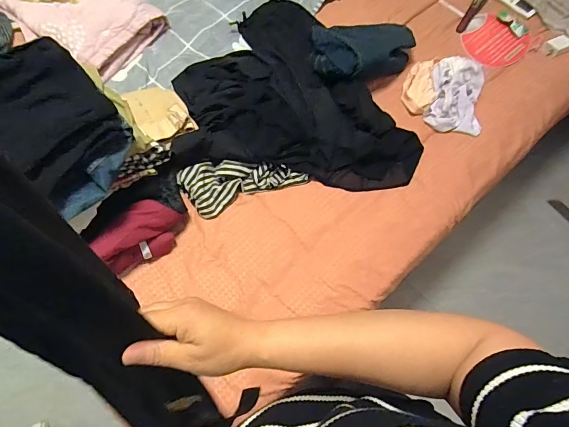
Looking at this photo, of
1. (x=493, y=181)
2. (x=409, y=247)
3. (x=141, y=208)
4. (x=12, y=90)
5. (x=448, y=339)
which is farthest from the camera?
(x=493, y=181)

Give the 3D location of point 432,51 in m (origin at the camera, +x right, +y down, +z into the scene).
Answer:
(0.466, -0.509, 1.178)

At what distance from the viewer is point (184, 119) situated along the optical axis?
3.102ft

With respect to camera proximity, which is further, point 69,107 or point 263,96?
point 263,96

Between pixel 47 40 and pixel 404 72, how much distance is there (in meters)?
0.927

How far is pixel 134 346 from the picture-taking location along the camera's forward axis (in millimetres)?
299

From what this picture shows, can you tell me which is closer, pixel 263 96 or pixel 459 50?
pixel 263 96

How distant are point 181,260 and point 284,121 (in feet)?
1.440

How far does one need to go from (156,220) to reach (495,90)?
1.059 meters

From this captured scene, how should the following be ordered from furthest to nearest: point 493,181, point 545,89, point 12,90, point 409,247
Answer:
point 545,89, point 493,181, point 409,247, point 12,90

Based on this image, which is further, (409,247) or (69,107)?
(409,247)

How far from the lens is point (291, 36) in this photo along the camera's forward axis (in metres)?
1.163

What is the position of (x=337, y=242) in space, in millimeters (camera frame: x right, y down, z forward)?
(135, 76, 917)

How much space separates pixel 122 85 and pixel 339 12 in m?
0.746

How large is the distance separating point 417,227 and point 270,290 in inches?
16.28

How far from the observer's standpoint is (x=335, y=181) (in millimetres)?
976

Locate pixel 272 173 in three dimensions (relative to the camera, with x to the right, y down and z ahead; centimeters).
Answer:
(-3.2, -10.4, 97.3)

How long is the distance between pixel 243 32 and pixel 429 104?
0.619 m

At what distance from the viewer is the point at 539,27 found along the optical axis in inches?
49.97

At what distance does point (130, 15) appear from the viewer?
110.4 cm

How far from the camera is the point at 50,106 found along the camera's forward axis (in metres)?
0.672

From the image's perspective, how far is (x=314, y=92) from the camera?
946 millimetres

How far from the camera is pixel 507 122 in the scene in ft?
3.485
